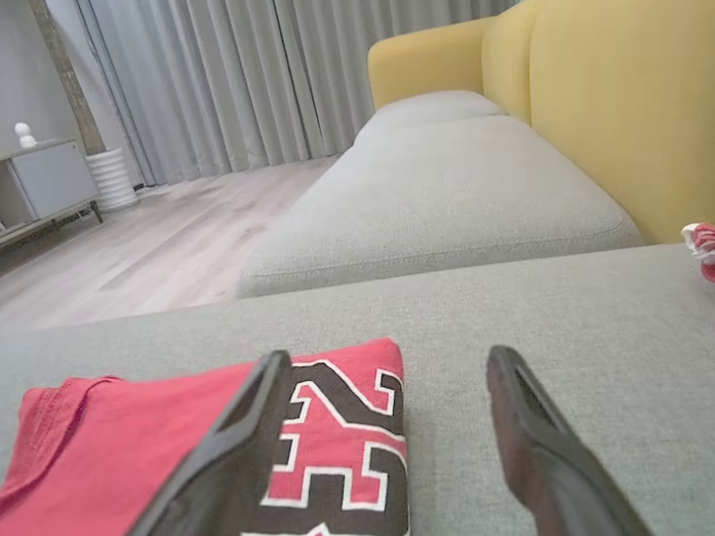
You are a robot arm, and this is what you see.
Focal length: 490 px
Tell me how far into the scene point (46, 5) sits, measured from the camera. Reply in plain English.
The z-distance from the camera to point (46, 5) is 306 cm.
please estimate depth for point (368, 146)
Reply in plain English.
In this image, the depth of point (368, 146) is roughly 131 cm.
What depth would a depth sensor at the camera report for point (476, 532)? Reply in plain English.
Relative to the camera, point (476, 532) sits at a depth of 18 cm.
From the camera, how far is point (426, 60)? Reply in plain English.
Seen from the camera, point (426, 60) lies at a depth of 267 cm.
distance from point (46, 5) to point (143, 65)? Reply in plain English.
In the real scene, point (46, 5) and point (143, 65) are separated by 74 cm, point to point.
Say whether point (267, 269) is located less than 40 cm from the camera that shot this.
No
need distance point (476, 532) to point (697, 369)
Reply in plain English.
A string stretched from point (476, 532) to point (697, 369) would measure 16 cm.
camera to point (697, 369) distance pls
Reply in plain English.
Along the camera's viewing axis, point (697, 369) is 24 cm out.
